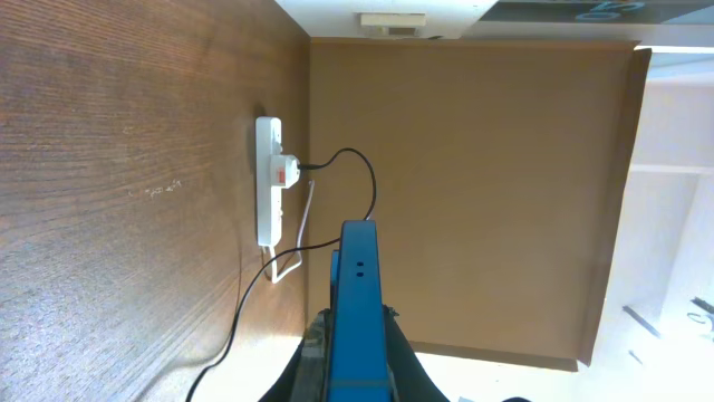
Input: distance from camera to point (468, 96) (centimeters)? Reply in plain English.
Output: The z-distance from the camera to point (468, 96) is 88.8 cm.
Input: Which of point (308, 261) and point (119, 221) is the camera farther from? Reply in plain English.
Output: Between point (119, 221) and point (308, 261), the one that lies farther from the camera is point (308, 261).
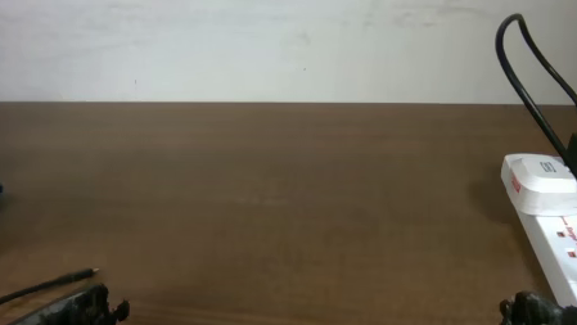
Input: distance from camera to point (294, 267) (centimeters)? Reply in plain English.
Output: The z-distance from the camera to point (294, 267) is 33.8 cm.
Input: Which of point (113, 30) and point (7, 229) is the camera farther from? Reply in plain English.
Output: Between point (7, 229) and point (113, 30), the one that lies farther from the camera is point (113, 30).
